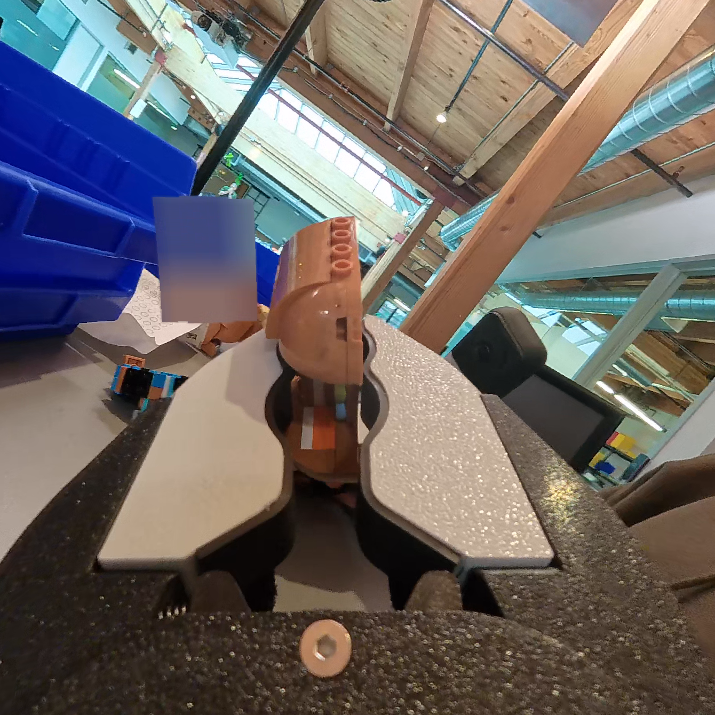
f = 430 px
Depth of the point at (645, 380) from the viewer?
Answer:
490.8 cm.
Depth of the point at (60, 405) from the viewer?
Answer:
22.3 cm.
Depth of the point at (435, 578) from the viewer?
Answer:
6.1 cm.
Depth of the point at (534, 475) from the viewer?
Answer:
7.8 cm.
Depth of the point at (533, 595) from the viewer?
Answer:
6.0 cm.
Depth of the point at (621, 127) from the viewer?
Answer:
252.6 cm.
